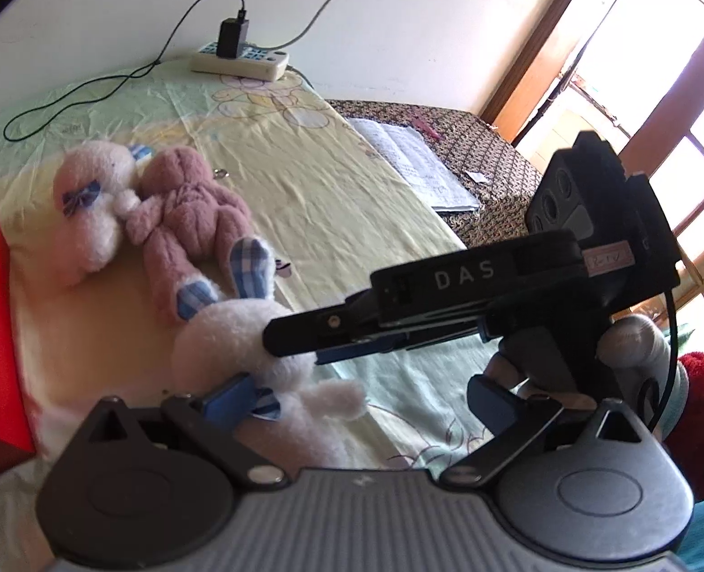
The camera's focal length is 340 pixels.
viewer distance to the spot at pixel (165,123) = 13.6 in
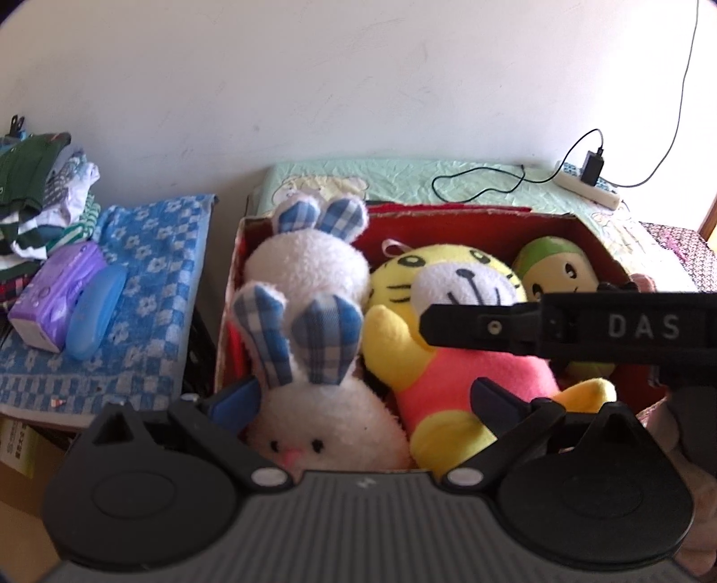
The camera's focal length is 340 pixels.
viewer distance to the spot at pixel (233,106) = 18.9 in
